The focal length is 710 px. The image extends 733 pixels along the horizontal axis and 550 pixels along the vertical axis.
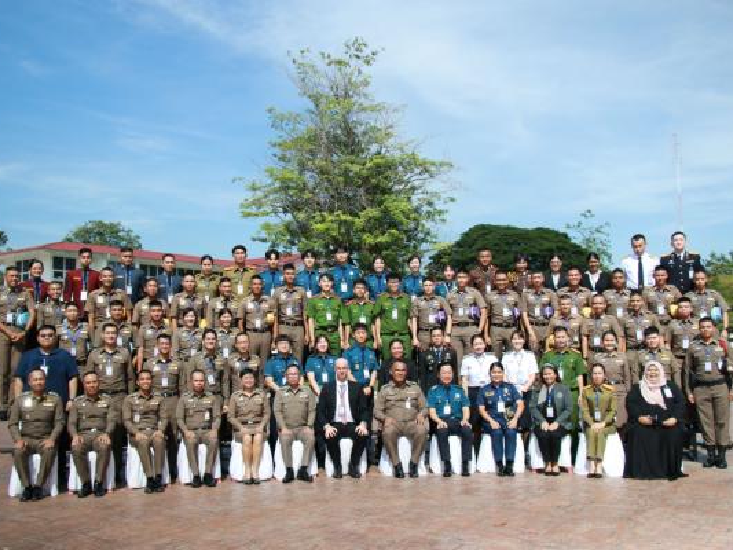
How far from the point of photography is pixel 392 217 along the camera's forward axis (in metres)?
30.6

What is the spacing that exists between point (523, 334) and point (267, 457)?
4.73 meters

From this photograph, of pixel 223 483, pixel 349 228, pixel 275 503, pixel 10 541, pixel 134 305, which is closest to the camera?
pixel 10 541

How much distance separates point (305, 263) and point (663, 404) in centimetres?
636

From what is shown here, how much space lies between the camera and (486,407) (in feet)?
34.9

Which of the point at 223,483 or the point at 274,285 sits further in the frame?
the point at 274,285

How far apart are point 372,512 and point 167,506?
2477 millimetres

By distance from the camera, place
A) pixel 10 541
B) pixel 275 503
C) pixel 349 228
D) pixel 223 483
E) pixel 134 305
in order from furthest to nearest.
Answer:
pixel 349 228
pixel 134 305
pixel 223 483
pixel 275 503
pixel 10 541

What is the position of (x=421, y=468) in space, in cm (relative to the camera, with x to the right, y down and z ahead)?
(81, 285, 1044)

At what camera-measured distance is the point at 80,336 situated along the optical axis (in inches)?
429

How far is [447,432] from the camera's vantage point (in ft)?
33.6

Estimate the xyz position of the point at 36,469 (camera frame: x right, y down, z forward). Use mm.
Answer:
(-4280, 2523, 9046)

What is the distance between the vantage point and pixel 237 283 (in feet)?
41.5

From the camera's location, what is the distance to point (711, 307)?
11605mm

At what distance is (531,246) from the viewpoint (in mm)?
52842

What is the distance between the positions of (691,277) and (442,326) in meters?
4.33

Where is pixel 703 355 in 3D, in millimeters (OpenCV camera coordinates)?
(5003, 1195, 10628)

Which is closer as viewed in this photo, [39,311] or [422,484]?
[422,484]

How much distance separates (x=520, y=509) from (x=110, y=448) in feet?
17.6

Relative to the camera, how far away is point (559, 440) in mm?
10123

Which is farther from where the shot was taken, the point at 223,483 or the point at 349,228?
the point at 349,228

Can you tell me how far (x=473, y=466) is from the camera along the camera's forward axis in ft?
34.4

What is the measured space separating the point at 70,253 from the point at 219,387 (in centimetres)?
4010
